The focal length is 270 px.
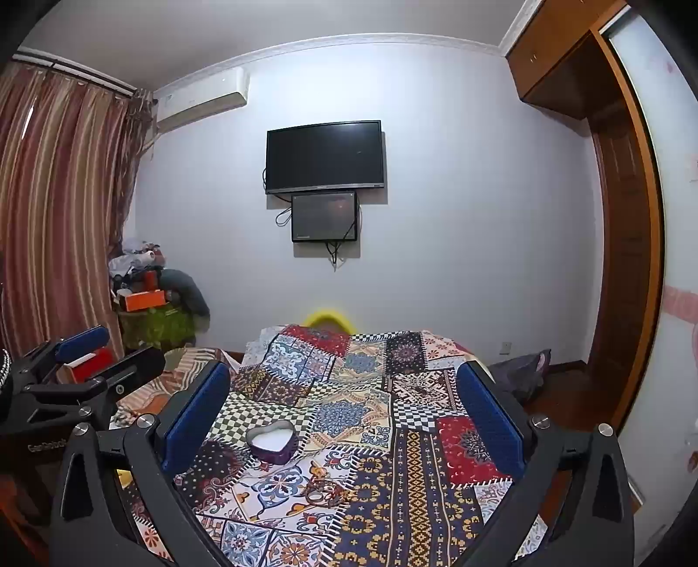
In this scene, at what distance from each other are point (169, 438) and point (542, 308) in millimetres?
2052

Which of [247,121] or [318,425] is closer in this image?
[318,425]

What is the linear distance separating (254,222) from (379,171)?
0.855m

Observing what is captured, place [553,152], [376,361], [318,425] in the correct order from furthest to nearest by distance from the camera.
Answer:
1. [553,152]
2. [376,361]
3. [318,425]

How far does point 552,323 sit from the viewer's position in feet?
4.915

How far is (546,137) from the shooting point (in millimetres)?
1281

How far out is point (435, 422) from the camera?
48.1 centimetres

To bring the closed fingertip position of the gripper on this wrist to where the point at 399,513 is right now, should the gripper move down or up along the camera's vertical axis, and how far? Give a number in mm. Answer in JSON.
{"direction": "down", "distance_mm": 252}

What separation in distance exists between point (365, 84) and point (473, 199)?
3.419 ft

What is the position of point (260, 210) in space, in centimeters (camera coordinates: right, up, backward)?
(-51.8, 51.0, -165.6)

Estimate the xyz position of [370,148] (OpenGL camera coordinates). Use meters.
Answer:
(0.179, 0.825, -1.436)

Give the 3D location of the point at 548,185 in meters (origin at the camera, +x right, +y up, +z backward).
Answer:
(1.436, 0.712, -1.349)

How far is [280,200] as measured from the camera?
1630 millimetres

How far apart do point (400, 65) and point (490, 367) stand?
216.1 centimetres

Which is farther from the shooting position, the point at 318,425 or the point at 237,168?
the point at 237,168

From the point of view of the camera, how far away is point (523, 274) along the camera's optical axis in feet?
4.873

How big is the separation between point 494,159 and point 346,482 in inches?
72.25

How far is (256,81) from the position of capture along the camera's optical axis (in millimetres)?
1500

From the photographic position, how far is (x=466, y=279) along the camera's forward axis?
5.091ft

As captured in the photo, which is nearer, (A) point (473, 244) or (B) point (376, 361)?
(B) point (376, 361)

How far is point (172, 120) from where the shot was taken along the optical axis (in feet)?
5.146

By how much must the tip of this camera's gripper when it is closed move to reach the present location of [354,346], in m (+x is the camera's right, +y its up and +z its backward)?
(0.052, -0.186, -0.884)

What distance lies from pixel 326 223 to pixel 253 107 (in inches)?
42.16

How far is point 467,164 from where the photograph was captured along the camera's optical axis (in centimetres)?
142.8

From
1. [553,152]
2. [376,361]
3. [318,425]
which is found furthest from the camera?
[553,152]

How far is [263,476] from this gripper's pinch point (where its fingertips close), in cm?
38.9

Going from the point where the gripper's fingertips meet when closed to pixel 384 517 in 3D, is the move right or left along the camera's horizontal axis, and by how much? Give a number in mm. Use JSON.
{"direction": "right", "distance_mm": 55}
